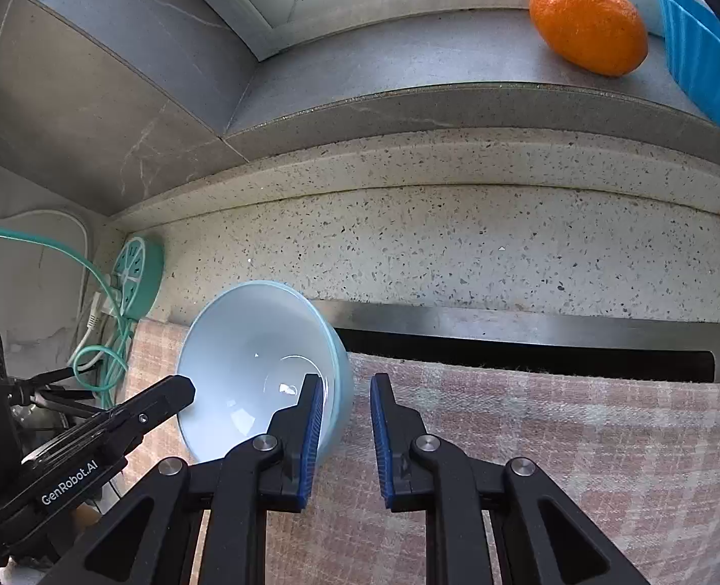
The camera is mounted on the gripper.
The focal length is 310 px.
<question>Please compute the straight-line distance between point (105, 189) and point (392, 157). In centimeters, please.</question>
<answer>About 37.3 cm, straight-line.</answer>
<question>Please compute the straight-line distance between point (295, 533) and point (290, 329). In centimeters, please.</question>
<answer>About 14.2 cm, straight-line.</answer>
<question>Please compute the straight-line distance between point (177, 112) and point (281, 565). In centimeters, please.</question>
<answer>About 34.6 cm, straight-line.</answer>
